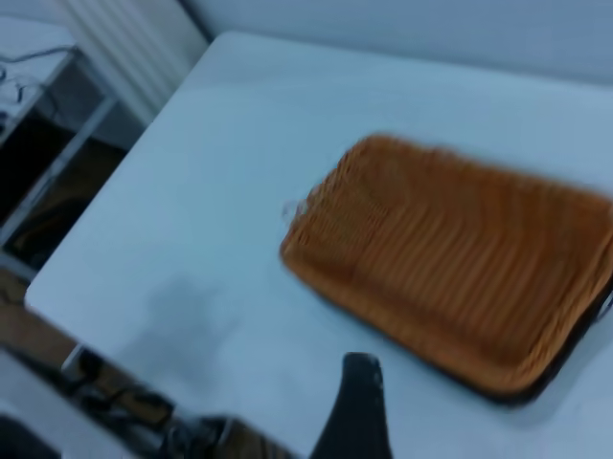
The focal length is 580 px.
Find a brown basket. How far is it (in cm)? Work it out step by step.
Location: (449, 257)
Opposite edges: (332, 170), (588, 320)
Apparent size = sqrt((588 - 332)^2 + (320 - 170)^2) = 297 px
True size: about 31.5 cm
Distance = focal length * true size / apparent size = 580 * 31.5 / 297 = 61.5 cm
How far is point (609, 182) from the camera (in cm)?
66.5
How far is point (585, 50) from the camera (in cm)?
71.7
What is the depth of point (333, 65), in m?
0.94
